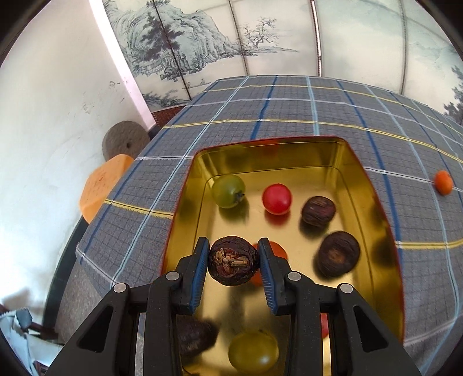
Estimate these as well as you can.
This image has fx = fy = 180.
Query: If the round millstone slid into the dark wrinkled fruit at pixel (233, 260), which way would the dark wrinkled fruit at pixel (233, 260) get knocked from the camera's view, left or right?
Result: right
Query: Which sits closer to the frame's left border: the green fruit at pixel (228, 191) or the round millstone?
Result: the round millstone
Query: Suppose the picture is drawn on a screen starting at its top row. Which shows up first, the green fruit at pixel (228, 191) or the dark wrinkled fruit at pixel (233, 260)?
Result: the green fruit
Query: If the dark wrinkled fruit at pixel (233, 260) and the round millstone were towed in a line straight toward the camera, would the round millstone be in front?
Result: no
